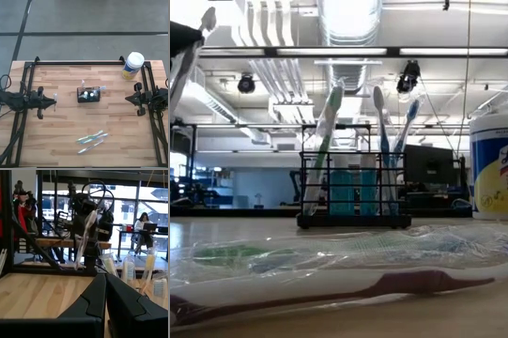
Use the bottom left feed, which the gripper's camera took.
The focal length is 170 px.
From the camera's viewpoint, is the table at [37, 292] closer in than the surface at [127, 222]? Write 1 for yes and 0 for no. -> 1
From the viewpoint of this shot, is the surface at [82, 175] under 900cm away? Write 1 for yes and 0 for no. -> 1
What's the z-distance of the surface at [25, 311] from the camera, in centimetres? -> 47.5cm
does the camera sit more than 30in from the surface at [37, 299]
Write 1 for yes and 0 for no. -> 0
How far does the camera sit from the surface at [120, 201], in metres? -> 4.266m
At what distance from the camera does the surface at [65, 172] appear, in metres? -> 4.023m
